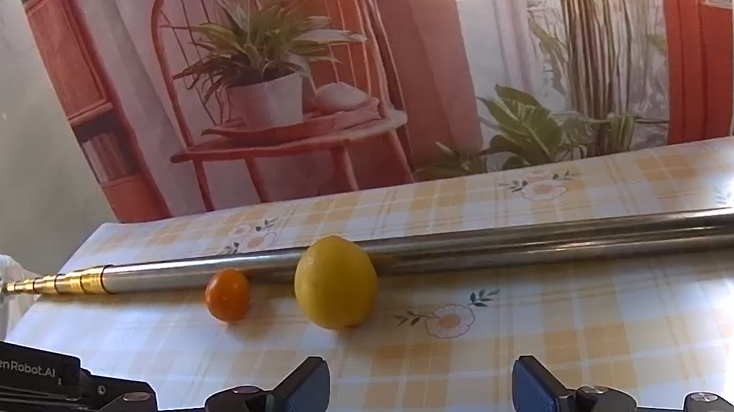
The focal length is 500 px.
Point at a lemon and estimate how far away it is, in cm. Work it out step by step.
Location: (336, 281)
Edge pixels: (321, 327), (349, 242)
Size in the image = sqrt((349 - 321)^2 + (327 - 242)^2) = 89 px
Real size: about 5.7 cm
Distance from the camera = focal length * real size / size in the image = 500 * 5.7 / 89 = 32.0 cm
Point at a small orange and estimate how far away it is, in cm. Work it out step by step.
Location: (228, 287)
Edge pixels: (227, 269), (227, 322)
Size in the image = 322 - 269 = 53 px
Real size: about 4.0 cm
Distance from the camera = focal length * real size / size in the image = 500 * 4.0 / 53 = 37.7 cm
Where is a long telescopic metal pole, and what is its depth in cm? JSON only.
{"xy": [689, 230], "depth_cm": 29.9}
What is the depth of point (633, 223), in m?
0.312
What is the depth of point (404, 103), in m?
0.732
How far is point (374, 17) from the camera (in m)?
0.652
